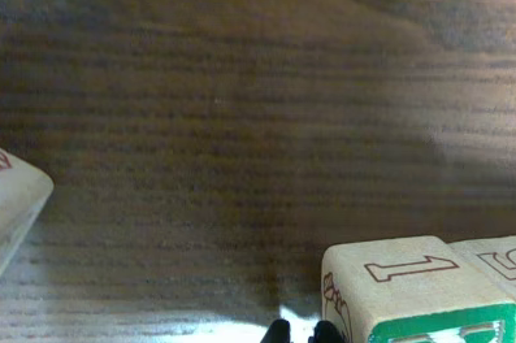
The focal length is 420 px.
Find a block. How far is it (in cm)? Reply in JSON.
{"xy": [417, 309], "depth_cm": 7.7}
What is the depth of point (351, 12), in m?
0.084
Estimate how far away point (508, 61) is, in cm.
9.4
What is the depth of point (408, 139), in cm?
9.5
